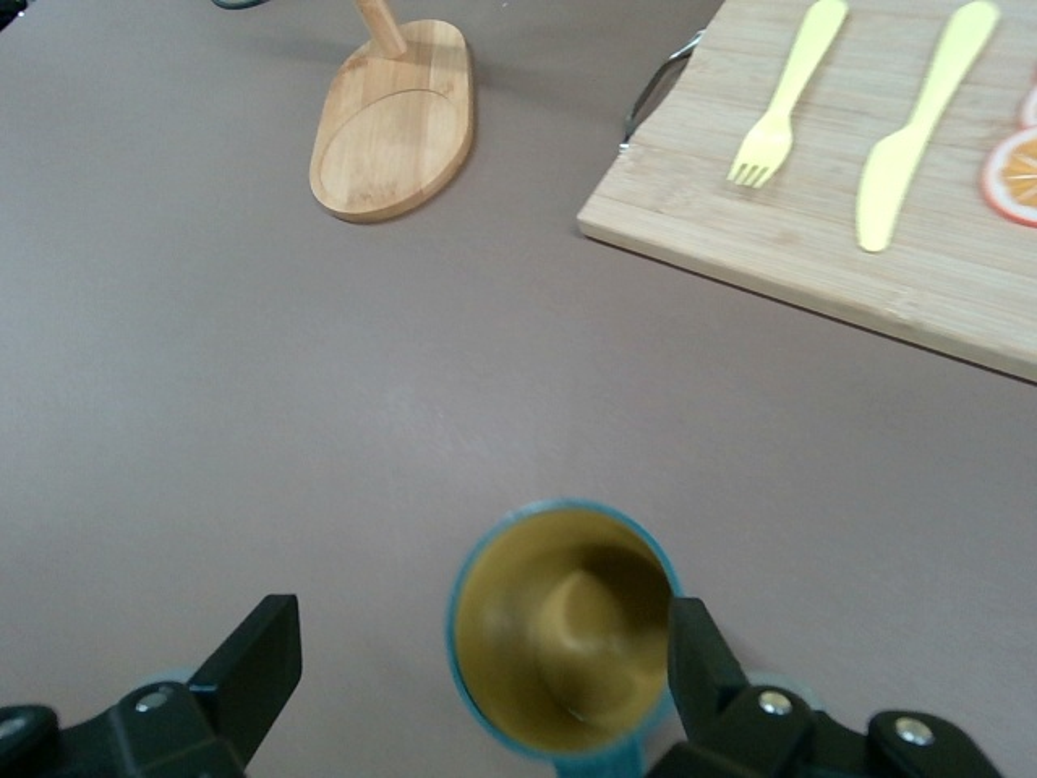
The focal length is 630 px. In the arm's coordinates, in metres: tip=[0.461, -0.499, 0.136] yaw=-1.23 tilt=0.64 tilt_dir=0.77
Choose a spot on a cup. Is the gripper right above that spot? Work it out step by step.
Cup: at (559, 631)
Spot straight below the gripper: (588, 668)
Offset right in the picture ≈ -0.011 m
Offset up in the picture ≈ 0.016 m
Picture right, in the arm's axes = (cos(yaw), sin(yaw)) = (cos(-1.23), sin(-1.23)) = (0.334, -0.942)
Picture up, in the arm's axes = (-sin(yaw), cos(yaw)) = (0.942, 0.334)
Move = offset right · picture right + offset up · picture up = -0.011 · (0.334, -0.942) + 0.016 · (0.942, 0.334) = (0.011, 0.016) m
New position = tip + move = (0.461, -0.499) + (0.011, 0.016) = (0.472, -0.483) m
Distance to move = √(0.011² + 0.016²) = 0.019 m
Lined up (within 0.02 m)? 0.019 < 0.02, so yes
